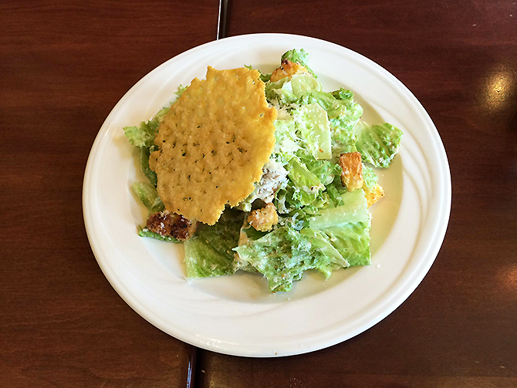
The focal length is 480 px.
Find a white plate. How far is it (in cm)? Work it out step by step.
Position in the image: (244, 293)
Edges: (89, 241), (447, 191)
Size in the image = √((447 − 89)² + (241 − 191)²) = 361 px
True size ≈ 26.4 cm
Depth = focal length × true size ÷ size in the image = 480 × 26.4 ÷ 361 = 35.1 cm
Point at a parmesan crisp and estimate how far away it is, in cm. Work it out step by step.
Position in the image: (214, 143)
Edges: (181, 214), (248, 69)
Size in the image = √((248 − 181)² + (214 − 69)²) = 160 px
True size ≈ 11.3 cm
Depth = focal length × true size ÷ size in the image = 480 × 11.3 ÷ 160 = 33.9 cm
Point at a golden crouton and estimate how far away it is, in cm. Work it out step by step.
Position in the image: (287, 70)
Edges: (271, 75), (302, 65)
Size in the image = √((302 − 271)² + (75 − 65)²) = 33 px
True size ≈ 2.6 cm
Depth = focal length × true size ÷ size in the image = 480 × 2.6 ÷ 33 = 37.8 cm
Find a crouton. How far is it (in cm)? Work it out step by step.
Position in the image: (171, 225)
Edges: (147, 220), (195, 231)
Size in the image = √((195 − 147)² + (231 − 220)²) = 49 px
True size ≈ 3.6 cm
Depth = focal length × true size ÷ size in the image = 480 × 3.6 ÷ 49 = 35.3 cm
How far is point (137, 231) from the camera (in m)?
0.36
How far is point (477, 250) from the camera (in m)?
0.37
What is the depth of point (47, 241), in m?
0.39
